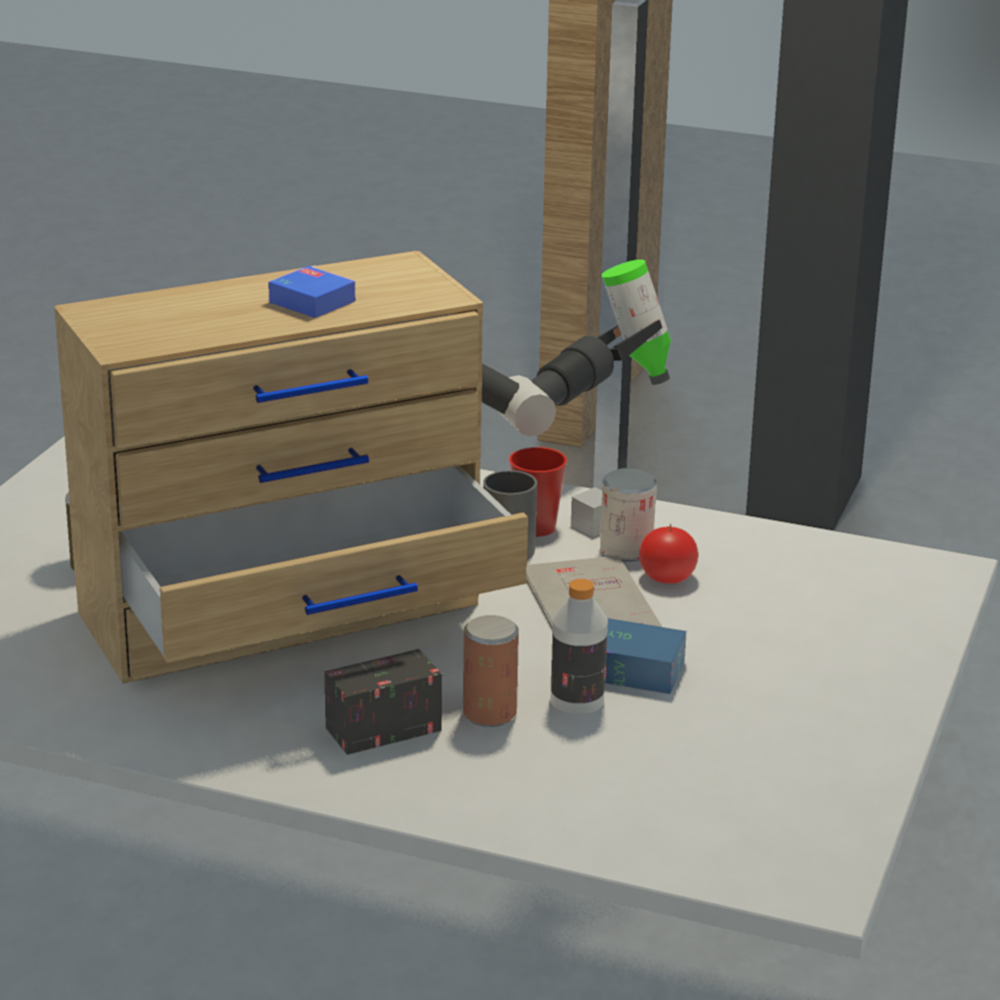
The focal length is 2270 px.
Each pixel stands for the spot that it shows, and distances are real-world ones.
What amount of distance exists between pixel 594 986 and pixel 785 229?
69.56 inches

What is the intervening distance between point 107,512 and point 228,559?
0.193 meters

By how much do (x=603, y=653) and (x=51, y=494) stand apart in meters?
0.951

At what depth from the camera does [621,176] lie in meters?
4.091

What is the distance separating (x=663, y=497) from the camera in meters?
5.007

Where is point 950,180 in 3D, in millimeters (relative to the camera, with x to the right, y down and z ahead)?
(1384, -982, 6978)

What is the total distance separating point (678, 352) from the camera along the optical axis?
573.7 cm

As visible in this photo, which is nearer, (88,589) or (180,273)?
(88,589)

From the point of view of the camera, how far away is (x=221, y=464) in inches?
107.31

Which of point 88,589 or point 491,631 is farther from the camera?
point 88,589

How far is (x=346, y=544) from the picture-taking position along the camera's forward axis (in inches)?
114.14

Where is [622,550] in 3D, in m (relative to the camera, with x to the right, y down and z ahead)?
(0.167, 0.069, 3.103)

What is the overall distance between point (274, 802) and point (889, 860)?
693 millimetres

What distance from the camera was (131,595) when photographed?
107.74 inches

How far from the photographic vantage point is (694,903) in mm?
2436

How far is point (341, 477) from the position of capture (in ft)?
9.213
